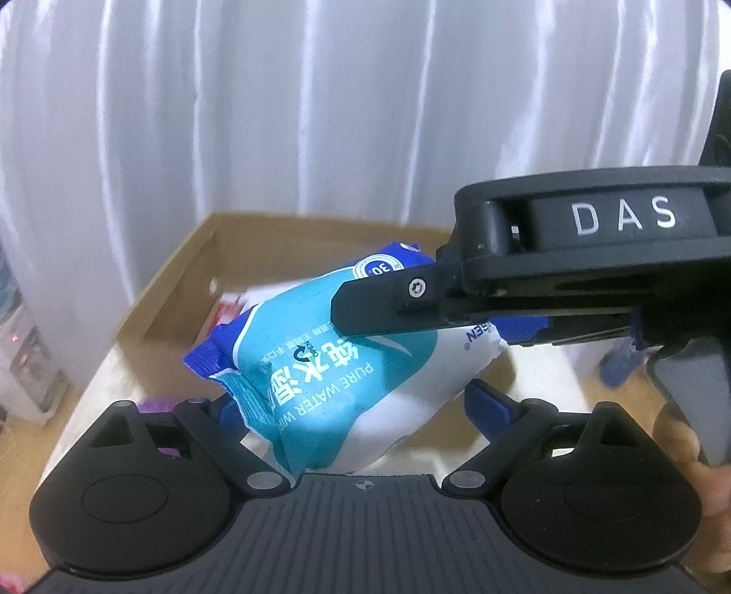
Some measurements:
**Say the depth of the white table at column 92, row 398. I need it in centimeters. No need to be exact.**
26 cm

**how far apart the spot at pixel column 593, row 426 and the open cardboard box at column 183, row 283
I need it in centimeters. No need to be exact.**
33 cm

**Work out which of the spot at pixel column 593, row 426 and the open cardboard box at column 183, row 283 is closer to the camera.**
the spot at pixel column 593, row 426

